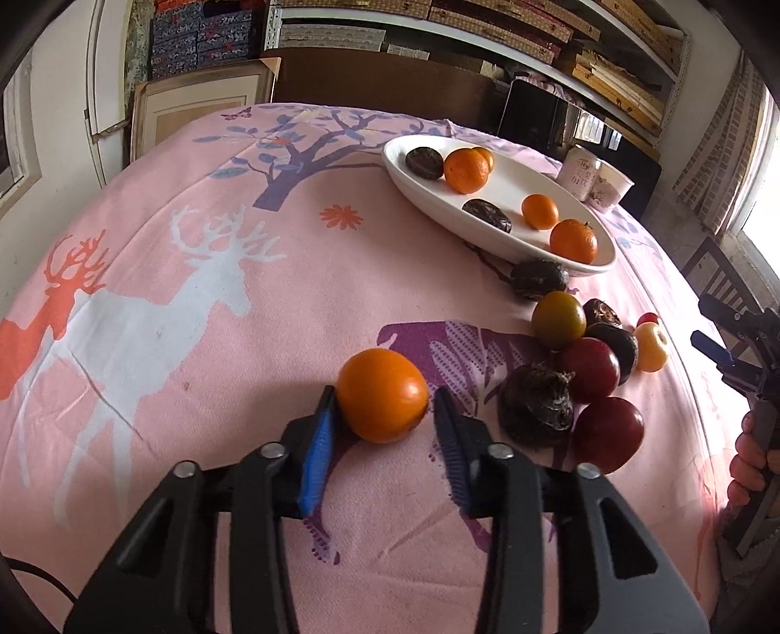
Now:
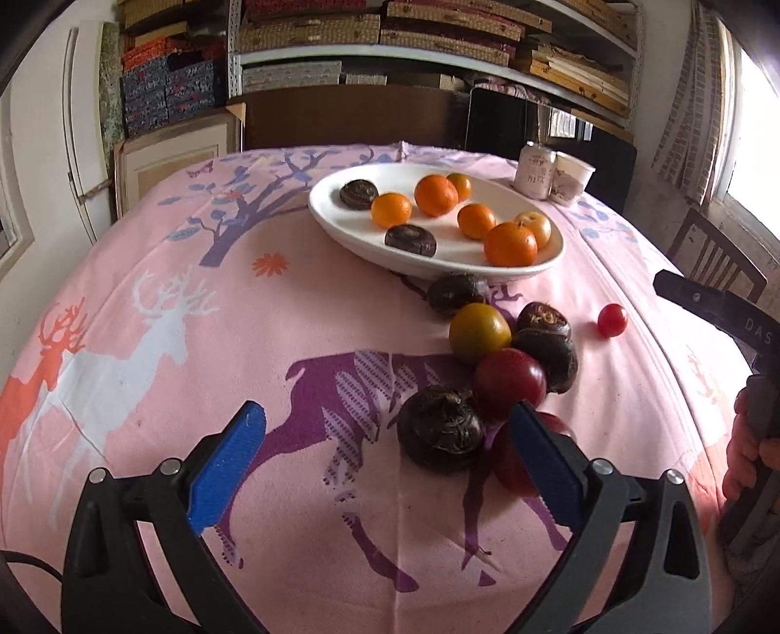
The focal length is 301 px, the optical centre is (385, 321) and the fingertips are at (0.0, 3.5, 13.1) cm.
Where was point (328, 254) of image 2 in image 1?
[402, 217]
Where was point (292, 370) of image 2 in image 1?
[383, 335]
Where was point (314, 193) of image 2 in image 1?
[389, 152]
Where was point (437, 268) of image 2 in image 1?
[528, 252]
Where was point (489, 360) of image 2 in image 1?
[575, 346]
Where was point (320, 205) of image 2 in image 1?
[394, 165]
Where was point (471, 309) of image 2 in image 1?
[559, 296]
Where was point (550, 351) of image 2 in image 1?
[623, 346]
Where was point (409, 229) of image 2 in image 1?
[488, 207]
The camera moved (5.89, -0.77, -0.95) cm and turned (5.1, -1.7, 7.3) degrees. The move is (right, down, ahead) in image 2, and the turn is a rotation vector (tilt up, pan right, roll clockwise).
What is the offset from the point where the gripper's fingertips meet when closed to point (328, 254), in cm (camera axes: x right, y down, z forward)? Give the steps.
Match in image 1: (402, 217)
Lens distortion: small
Corrected for the turn = (402, 217) rotated by (-5.1, 1.7, -7.3) degrees = (399, 244)
Disparity in x = 399 - 328 = 71 px
Pixels from centre = 399 - 385 = 14 px
Depth = (focal length * move right - pixels from centre * move ahead) / disparity = (301 * 5.89 - 14 * (-0.95)) / 71 = (1772.89 - (-13.3)) / 71 = 1786.19 / 71 = 25.2 cm
Right of the camera: about -5.0 cm
Down from the camera: about -5.7 cm
Offset = (right, down, depth) - fingertips = (-5.0, -5.7, 25.2) - (0.0, 3.5, 13.1) = (-5.0, -9.2, 12.1) cm
Would the fingertips close on that exact spot? no
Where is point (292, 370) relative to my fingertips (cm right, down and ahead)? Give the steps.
Match in image 1: (383, 335)
Lens distortion: small
Corrected for the turn = (383, 335) rotated by (-5.1, 1.7, -7.3) degrees = (395, 362)
Disparity in x = 395 - 292 = 103 px
Pixels from centre = 395 - 385 = 10 px
Depth = (focal length * move right - pixels from centre * move ahead) / disparity = (301 * 5.89 - 10 * (-0.95)) / 103 = (1772.89 - (-9.5)) / 103 = 1782.39 / 103 = 17.3 cm
Right of the camera: about -5.6 cm
Down from the camera: about 3.0 cm
Offset = (right, down, depth) - fingertips = (-5.6, 3.0, 17.3) - (0.0, 3.5, 13.1) = (-5.6, -0.5, 4.2) cm
Would the fingertips close on that exact spot? no
